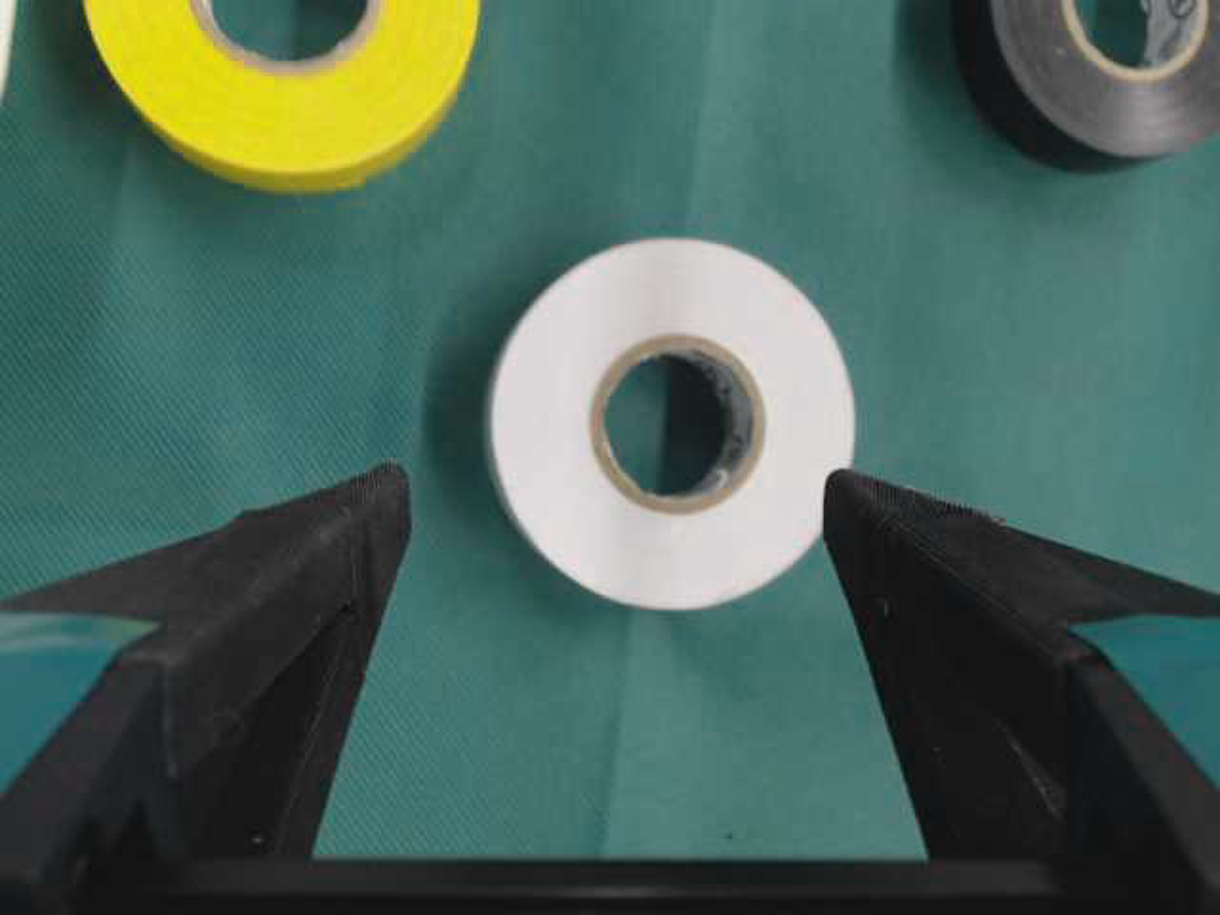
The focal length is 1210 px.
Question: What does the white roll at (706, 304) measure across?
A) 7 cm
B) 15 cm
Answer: A) 7 cm

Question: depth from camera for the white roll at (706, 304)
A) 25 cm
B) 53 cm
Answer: A) 25 cm

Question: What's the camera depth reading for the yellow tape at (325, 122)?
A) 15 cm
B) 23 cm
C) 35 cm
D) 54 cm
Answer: B) 23 cm

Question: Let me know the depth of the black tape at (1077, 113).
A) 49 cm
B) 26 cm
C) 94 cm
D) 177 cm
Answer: B) 26 cm

